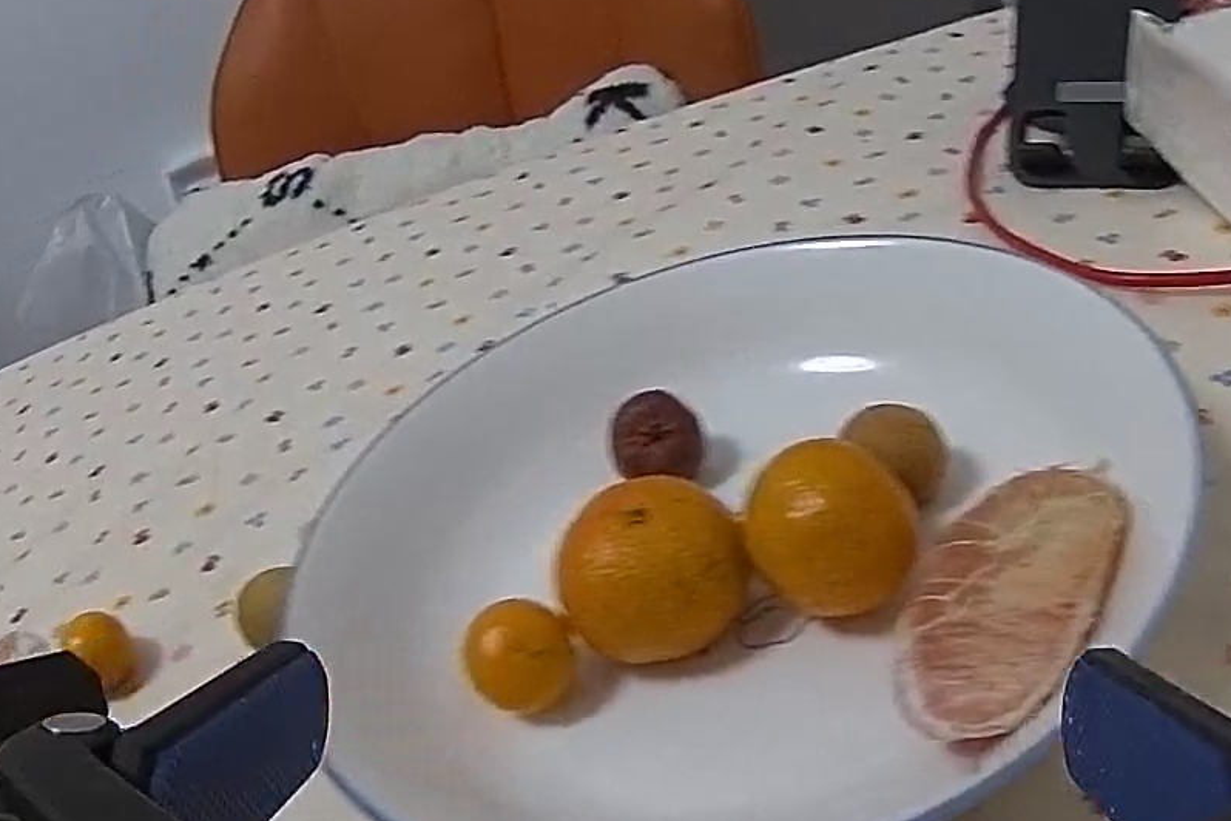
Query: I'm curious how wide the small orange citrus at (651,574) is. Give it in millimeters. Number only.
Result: 40
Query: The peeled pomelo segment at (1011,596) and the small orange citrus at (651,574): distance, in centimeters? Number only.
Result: 7.3
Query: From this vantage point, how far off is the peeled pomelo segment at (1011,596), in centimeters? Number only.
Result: 20.7
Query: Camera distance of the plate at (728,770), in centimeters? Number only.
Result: 22.3
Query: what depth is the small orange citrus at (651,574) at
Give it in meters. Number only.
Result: 0.235
